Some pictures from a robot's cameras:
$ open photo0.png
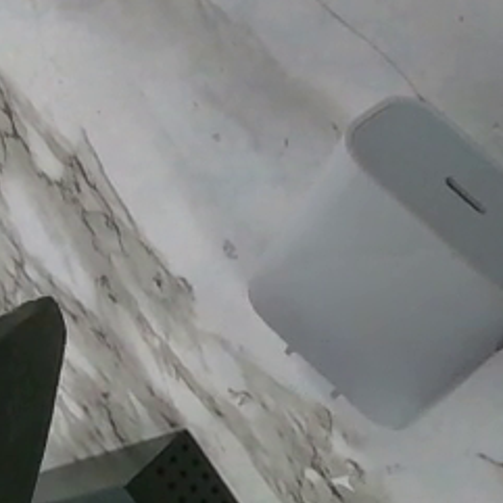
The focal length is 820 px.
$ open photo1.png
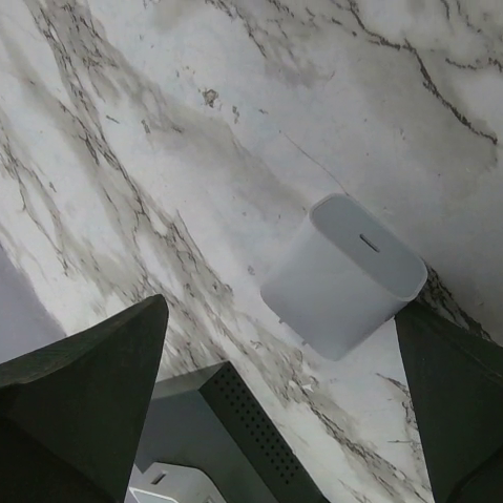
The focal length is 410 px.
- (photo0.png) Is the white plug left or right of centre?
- Right.
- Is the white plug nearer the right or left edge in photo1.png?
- Right.
